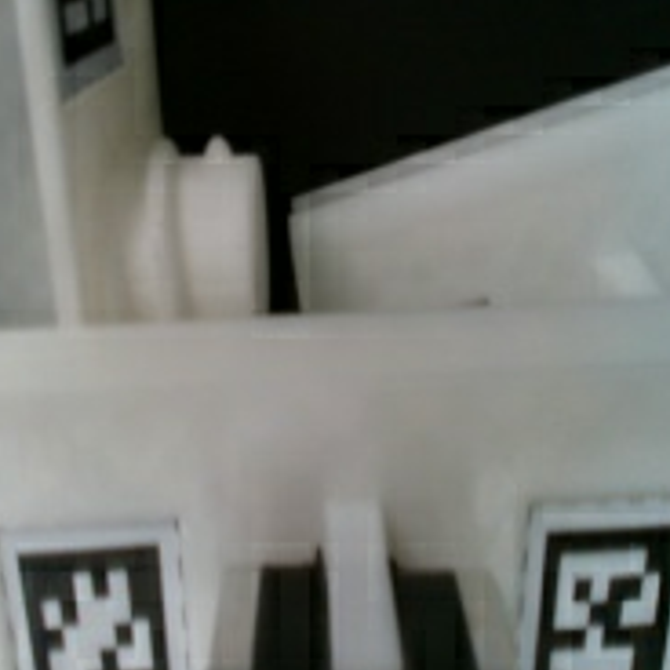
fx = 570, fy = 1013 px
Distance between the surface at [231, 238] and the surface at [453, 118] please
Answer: 54 millimetres.
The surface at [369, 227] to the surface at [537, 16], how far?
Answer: 40 millimetres.
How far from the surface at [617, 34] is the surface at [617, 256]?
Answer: 25 millimetres.
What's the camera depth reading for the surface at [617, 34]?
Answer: 114 millimetres.
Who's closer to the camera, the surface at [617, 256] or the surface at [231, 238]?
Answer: The surface at [231, 238].
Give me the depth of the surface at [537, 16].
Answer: 114 millimetres.
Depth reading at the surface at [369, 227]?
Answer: 115 millimetres.
